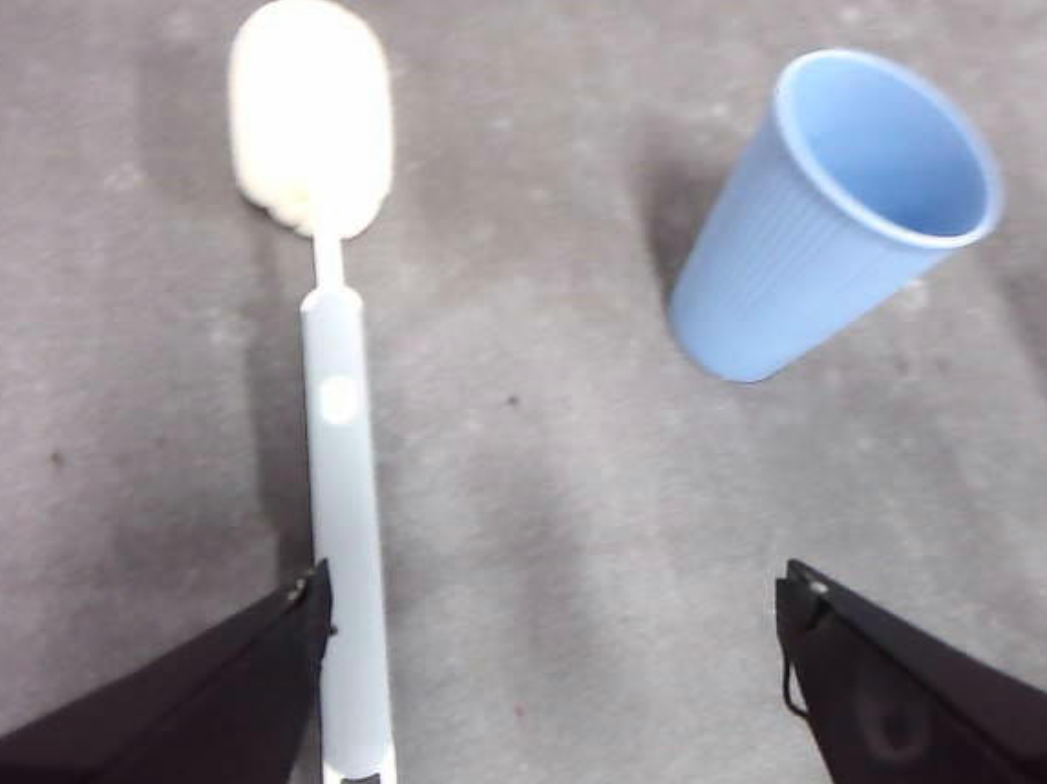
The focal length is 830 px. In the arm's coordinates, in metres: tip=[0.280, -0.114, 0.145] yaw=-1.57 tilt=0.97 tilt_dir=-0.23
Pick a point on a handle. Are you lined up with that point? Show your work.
Handle: at (353, 680)
Spot straight below the gripper: (413, 759)
Offset right in the image ≈ -0.021 m
Offset up in the image ≈ 0.017 m
Image right, in the arm's axes = (cos(yaw), sin(yaw)) = (cos(-1.57), sin(-1.57)) = (0.001, -1.000)
Image up, in the arm's axes = (-sin(yaw), cos(yaw)) = (1.000, 0.001)
Move = offset right × image right + offset up × image up = -0.021 × (0.001, -1.000) + 0.017 × (1.000, 0.001) = (0.017, 0.021) m
Goal = tip + move = (0.280, -0.114) + (0.017, 0.021) = (0.297, -0.093) m
Distance to move = √(0.017² + 0.021²) = 0.027 m
Lined up (within 0.02 m)? 0.027 ≥ 0.02, so no
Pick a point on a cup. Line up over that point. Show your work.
Cup: at (865, 178)
Spot straight below the gripper: (413, 759)
Offset right in the image ≈ 0.138 m
Offset up in the image ≈ 0.198 m
Image right, in the arm's axes = (cos(yaw), sin(yaw)) = (cos(-1.57), sin(-1.57)) = (0.001, -1.000)
Image up, in the arm's axes = (-sin(yaw), cos(yaw)) = (1.000, 0.001)
Move = offset right × image right + offset up × image up = 0.138 × (0.001, -1.000) + 0.198 × (1.000, 0.001) = (0.198, -0.138) m
Goal = tip + move = (0.280, -0.114) + (0.198, -0.138) = (0.478, -0.252) m
Distance to move = √(0.198² + (-0.138)²) = 0.241 m
Lined up before moving (within 0.02 m)? 0.241 ≥ 0.02, so no
